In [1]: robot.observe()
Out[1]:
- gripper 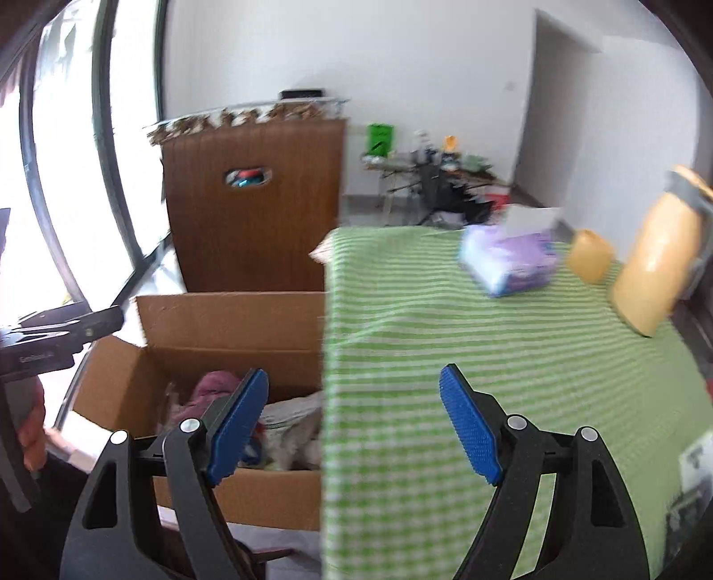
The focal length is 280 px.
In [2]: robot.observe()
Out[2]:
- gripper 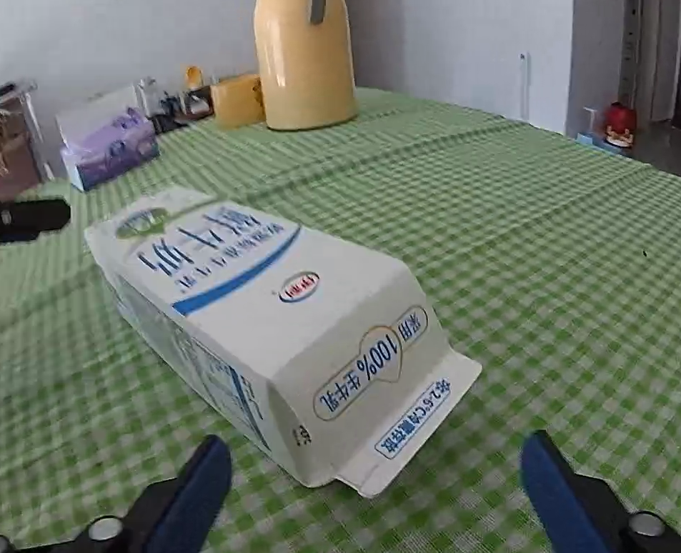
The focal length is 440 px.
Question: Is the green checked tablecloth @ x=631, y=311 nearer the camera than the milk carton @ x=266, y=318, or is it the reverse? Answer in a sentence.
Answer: Between the milk carton @ x=266, y=318 and the green checked tablecloth @ x=631, y=311, the nearer to the camera turns out to be the milk carton.

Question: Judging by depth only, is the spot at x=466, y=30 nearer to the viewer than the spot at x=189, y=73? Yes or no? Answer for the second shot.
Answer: No.

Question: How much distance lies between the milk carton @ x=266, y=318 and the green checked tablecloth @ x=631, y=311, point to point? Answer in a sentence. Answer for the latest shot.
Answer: The direct distance between the milk carton @ x=266, y=318 and the green checked tablecloth @ x=631, y=311 works out to 221 millimeters.

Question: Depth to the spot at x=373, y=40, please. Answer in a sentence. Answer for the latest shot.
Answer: Measured from the camera, the spot at x=373, y=40 is 3609 millimeters away.

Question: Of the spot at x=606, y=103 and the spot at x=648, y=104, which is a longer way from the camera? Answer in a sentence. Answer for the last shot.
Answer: Of the pair the spot at x=606, y=103 and the spot at x=648, y=104, the one farther out is the spot at x=648, y=104.

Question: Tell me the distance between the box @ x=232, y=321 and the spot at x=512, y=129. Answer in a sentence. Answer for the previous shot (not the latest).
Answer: The distance separating the box @ x=232, y=321 and the spot at x=512, y=129 is roughly 2791 millimeters.

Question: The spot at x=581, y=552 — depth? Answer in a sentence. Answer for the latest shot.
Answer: Seen from the camera, the spot at x=581, y=552 lies at a depth of 63 millimeters.

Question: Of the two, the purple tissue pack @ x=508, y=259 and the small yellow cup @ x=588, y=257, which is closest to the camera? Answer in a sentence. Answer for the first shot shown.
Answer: Of the small yellow cup @ x=588, y=257 and the purple tissue pack @ x=508, y=259, the one nearer the lens is the purple tissue pack.

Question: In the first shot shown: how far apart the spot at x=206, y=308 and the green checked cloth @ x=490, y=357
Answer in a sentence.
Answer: Measured point to point, the spot at x=206, y=308 and the green checked cloth @ x=490, y=357 are 351 millimeters apart.

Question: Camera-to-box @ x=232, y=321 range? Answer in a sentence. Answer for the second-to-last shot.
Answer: The camera's distance to the box @ x=232, y=321 comes out to 336 millimeters.

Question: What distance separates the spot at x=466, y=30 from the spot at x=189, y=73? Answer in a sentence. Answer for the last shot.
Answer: The spot at x=466, y=30 and the spot at x=189, y=73 are 1921 millimeters apart.

